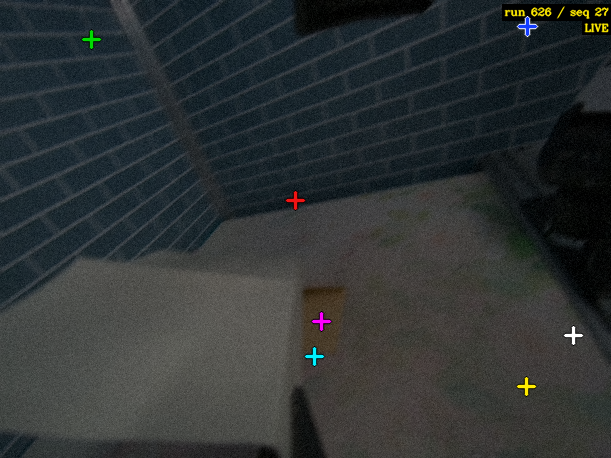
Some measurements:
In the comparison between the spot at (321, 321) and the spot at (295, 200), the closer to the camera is the spot at (321, 321).
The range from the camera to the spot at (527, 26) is 52 centimeters.
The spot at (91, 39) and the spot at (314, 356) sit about 76 centimeters from each other.
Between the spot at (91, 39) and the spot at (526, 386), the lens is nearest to the spot at (526, 386).
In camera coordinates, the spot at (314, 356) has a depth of 33 centimeters.
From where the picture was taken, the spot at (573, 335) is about 28 centimeters away.
